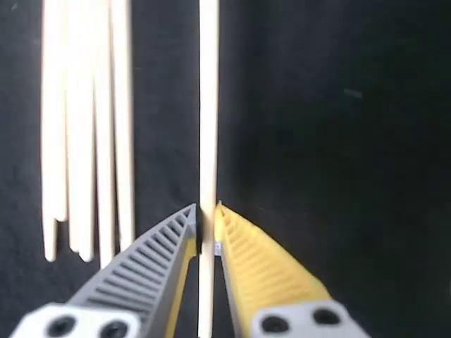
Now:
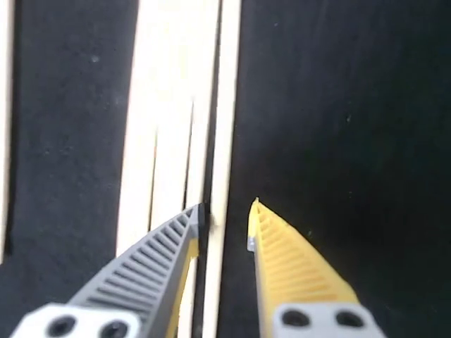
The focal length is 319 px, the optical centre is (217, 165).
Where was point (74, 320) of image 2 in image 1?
on the gripper
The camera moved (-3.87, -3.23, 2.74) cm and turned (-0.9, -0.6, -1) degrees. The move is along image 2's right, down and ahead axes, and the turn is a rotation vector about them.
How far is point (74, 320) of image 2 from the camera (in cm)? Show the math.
Match in image 1: it moves with the camera, so can't triangulate
Depth ≈ 7.3 cm
